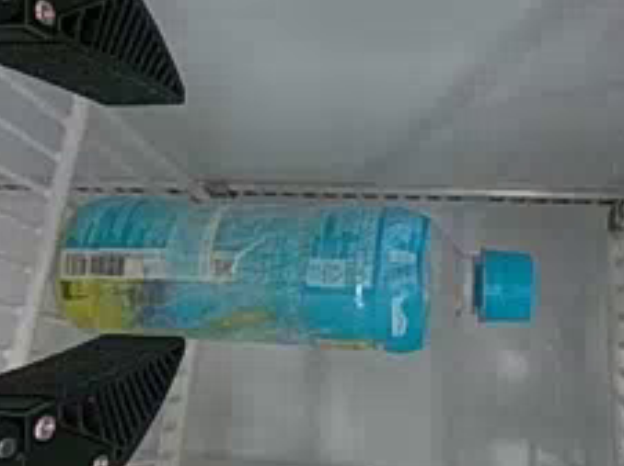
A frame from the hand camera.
- Any idea how wide the bottle at column 205, row 271 is?
- approximately 0.057 m
- Length of the bottle at column 205, row 271 (longest side)?
- approximately 0.198 m
